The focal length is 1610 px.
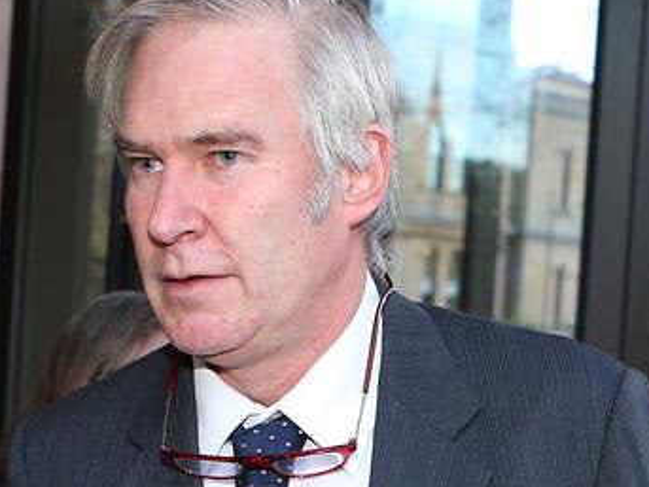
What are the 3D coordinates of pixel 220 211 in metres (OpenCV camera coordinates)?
(-0.10, -0.03, 1.60)

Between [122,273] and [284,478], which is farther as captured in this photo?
[122,273]

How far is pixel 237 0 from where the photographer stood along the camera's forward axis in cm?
168

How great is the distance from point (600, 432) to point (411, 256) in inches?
146

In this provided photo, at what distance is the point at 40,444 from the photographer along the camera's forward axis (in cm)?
182

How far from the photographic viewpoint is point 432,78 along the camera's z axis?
5585 mm

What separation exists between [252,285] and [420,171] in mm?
3947

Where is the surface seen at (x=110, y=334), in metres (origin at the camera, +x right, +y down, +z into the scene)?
(-0.38, 0.16, 2.82)

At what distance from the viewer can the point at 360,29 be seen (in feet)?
5.82

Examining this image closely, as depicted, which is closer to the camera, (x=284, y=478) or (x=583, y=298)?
(x=284, y=478)

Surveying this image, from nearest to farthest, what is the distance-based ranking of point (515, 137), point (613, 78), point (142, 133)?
point (142, 133) → point (613, 78) → point (515, 137)

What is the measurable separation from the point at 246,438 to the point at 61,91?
4.86 meters

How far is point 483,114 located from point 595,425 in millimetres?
3950

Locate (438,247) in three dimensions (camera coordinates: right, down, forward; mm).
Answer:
(380, 13, 5397)

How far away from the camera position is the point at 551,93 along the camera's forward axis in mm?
4923

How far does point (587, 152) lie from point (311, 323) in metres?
2.64

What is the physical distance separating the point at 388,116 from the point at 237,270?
284 mm

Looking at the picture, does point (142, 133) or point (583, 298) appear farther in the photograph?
point (583, 298)

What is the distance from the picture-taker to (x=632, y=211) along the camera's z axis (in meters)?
4.12

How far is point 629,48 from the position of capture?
409 cm

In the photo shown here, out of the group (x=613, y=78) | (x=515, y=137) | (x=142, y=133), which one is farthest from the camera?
(x=515, y=137)

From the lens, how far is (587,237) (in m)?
4.14

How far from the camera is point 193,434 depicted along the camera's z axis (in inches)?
69.6
